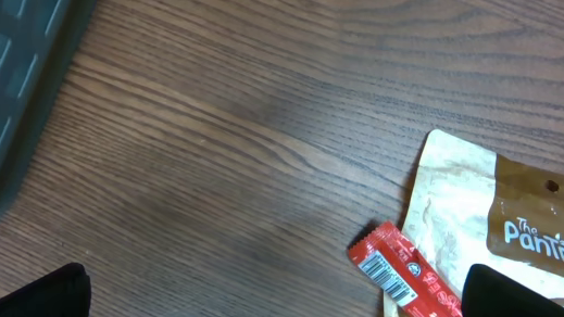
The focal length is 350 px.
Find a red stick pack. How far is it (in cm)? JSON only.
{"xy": [413, 288], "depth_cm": 19.9}
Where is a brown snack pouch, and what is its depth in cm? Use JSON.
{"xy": [515, 233], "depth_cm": 19.8}
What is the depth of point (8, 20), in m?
0.156
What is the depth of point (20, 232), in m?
0.228
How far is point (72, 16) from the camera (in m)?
0.212
